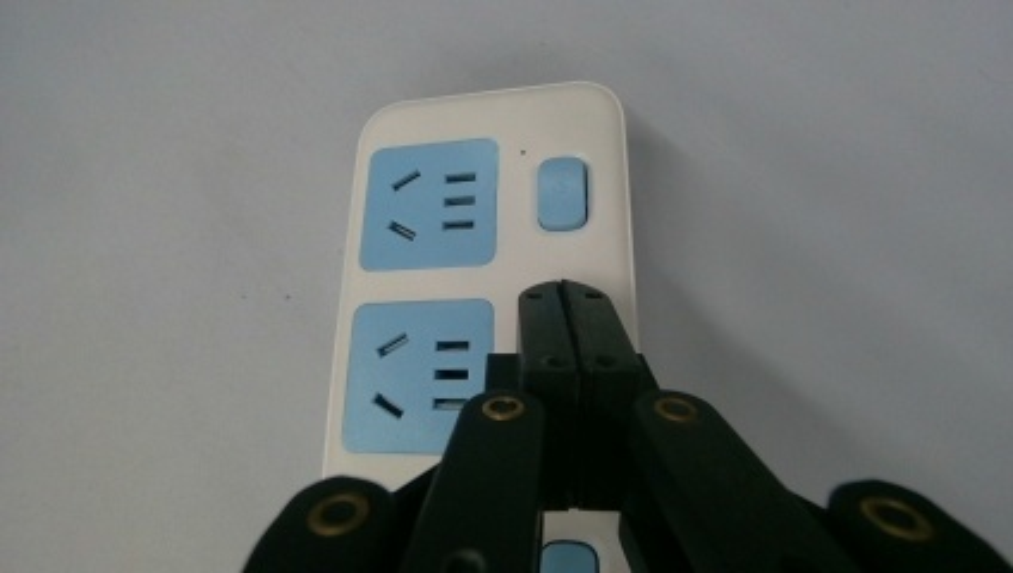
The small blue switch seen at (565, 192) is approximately 1.1cm in width.
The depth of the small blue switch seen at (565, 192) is 12.0cm.
